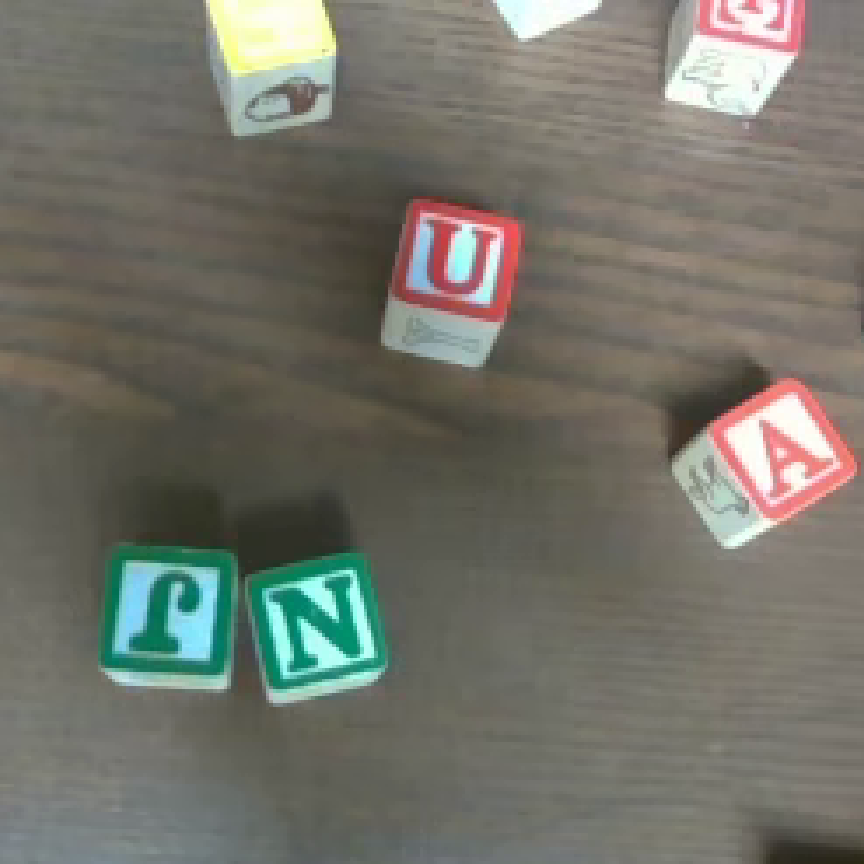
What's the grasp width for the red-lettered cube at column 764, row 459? The real-world width of the red-lettered cube at column 764, row 459 is close to 3.8 centimeters.
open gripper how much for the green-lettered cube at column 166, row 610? The real-world width of the green-lettered cube at column 166, row 610 is close to 2.9 centimeters.
